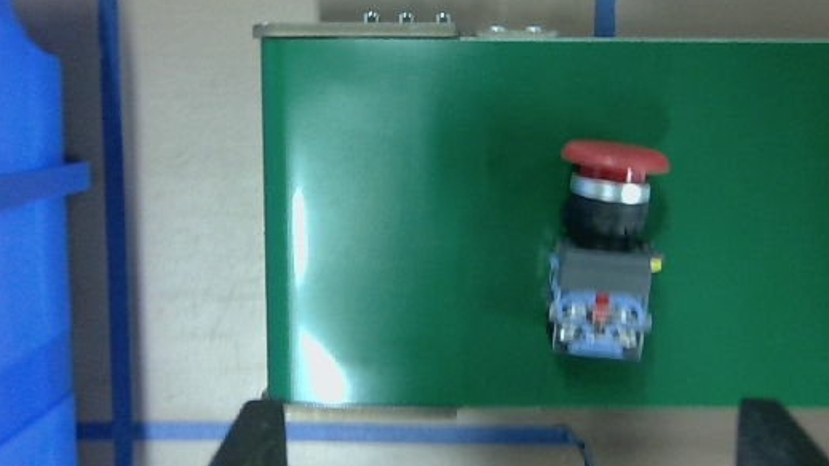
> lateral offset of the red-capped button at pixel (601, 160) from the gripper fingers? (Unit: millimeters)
To line the gripper up with the red-capped button at pixel (601, 160), it needs to move 41 millimeters to the right.
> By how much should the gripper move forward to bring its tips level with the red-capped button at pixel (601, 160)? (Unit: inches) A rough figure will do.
Along the tool axis, the red-capped button at pixel (601, 160) sits beyond the tool tip by 5 inches.
